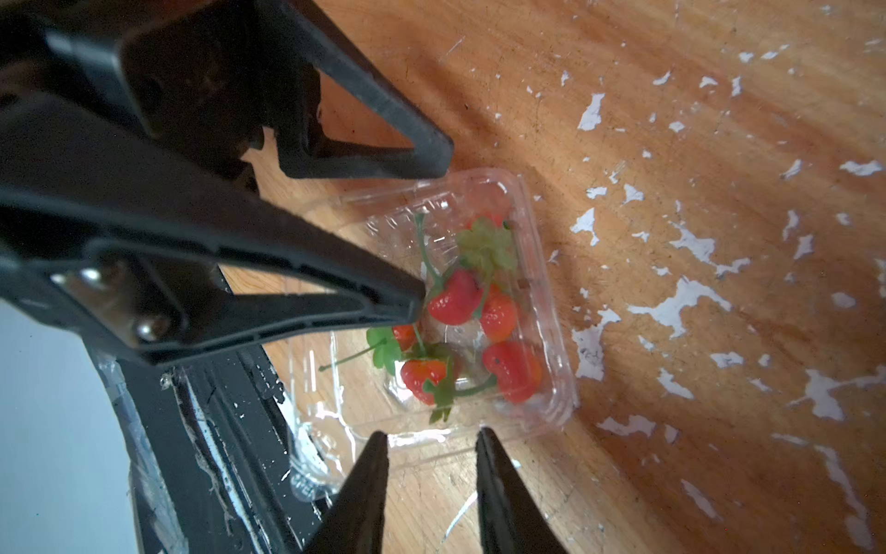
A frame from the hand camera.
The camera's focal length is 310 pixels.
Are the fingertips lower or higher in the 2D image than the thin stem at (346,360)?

In the 2D image, the fingertips appear lower than the thin stem at (346,360).

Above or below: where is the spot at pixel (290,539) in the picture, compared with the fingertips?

In the picture, the spot at pixel (290,539) is below the fingertips.

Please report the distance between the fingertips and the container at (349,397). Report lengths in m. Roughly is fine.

Around 0.10 m to the container at (349,397).

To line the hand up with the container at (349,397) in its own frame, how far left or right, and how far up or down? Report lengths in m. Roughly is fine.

Move the gripper 0.05 m left and 0.05 m down.

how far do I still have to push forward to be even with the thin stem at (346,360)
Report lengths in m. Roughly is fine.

Around 0.08 m to go.

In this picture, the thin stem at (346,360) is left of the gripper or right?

left

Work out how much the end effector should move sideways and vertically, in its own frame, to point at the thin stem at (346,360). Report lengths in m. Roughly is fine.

To center the thin stem at (346,360) on the tool axis, the gripper moves 0.05 m left and 0.04 m down.

